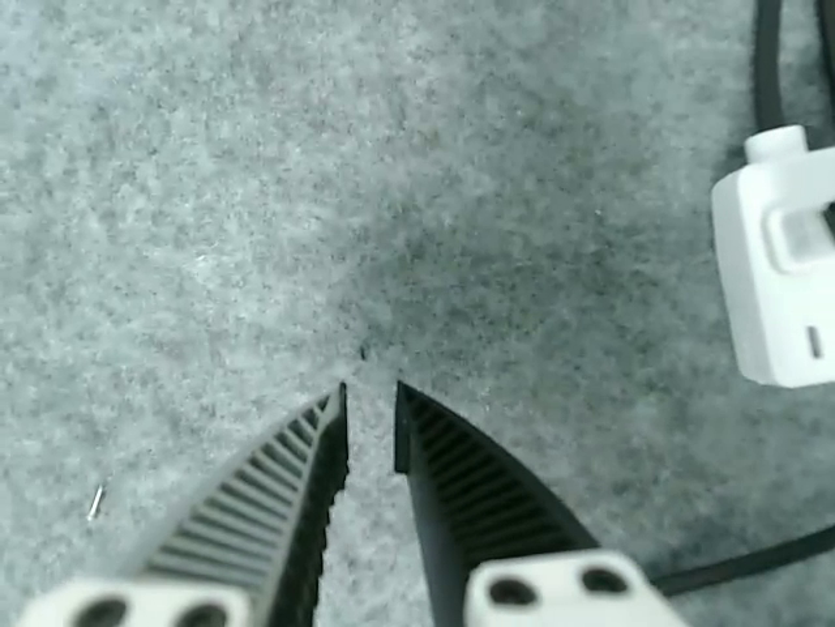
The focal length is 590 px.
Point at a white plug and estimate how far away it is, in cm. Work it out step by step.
Location: (775, 241)
Endpoints: (773, 129), (773, 384)
Size in pixels = 384 - 129 = 255 px
Real size ≈ 5.6 cm
Distance from the camera = focal length * real size / size in pixels = 590 * 5.6 / 255 = 13.0 cm
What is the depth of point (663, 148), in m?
0.145
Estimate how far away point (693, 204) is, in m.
0.145
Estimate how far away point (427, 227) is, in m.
0.151
